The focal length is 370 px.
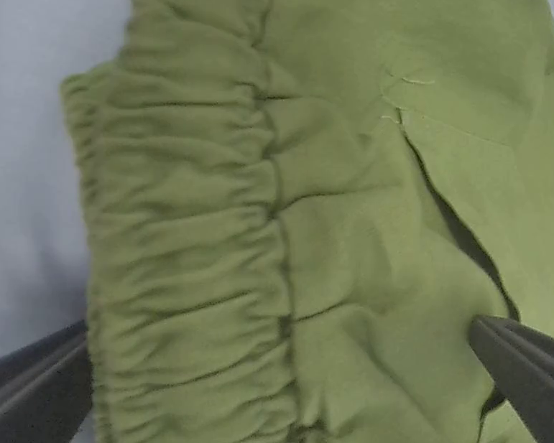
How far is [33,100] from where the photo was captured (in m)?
0.07

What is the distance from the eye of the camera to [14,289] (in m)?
0.07

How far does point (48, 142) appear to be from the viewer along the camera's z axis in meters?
0.08

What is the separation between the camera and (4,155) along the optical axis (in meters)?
0.07

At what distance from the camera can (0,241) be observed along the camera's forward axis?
0.07m

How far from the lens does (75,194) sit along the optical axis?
0.08 m

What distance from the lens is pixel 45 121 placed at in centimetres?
7.5

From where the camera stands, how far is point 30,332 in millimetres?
75
